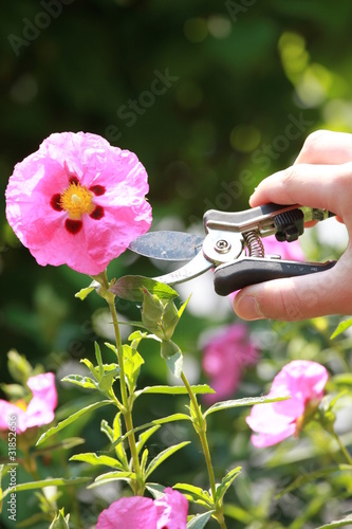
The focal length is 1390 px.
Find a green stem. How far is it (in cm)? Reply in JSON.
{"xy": [124, 395], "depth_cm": 75.5}
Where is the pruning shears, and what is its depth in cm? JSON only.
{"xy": [235, 247], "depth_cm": 81.1}
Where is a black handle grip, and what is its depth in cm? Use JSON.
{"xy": [260, 272], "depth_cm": 77.2}
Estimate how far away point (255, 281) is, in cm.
77.4
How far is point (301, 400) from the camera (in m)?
0.90
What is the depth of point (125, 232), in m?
0.74
